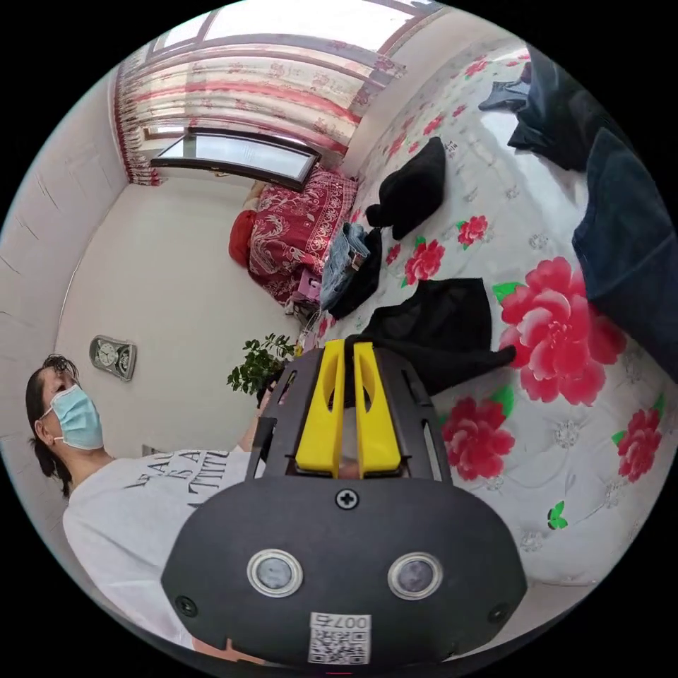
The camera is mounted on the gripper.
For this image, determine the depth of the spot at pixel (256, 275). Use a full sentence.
In camera coordinates, the spot at pixel (256, 275) has a depth of 185.6 cm.
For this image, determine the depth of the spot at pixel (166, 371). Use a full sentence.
In camera coordinates, the spot at pixel (166, 371) has a depth of 151.7 cm.
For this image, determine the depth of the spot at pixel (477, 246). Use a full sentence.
In camera coordinates, the spot at pixel (477, 246) has a depth of 37.5 cm.
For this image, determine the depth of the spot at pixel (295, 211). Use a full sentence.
In camera coordinates, the spot at pixel (295, 211) has a depth of 143.0 cm.
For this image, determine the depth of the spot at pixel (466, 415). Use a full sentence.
In camera coordinates, the spot at pixel (466, 415) has a depth of 33.0 cm.
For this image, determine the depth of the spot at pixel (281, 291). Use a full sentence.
In camera coordinates, the spot at pixel (281, 291) has a depth of 192.9 cm.
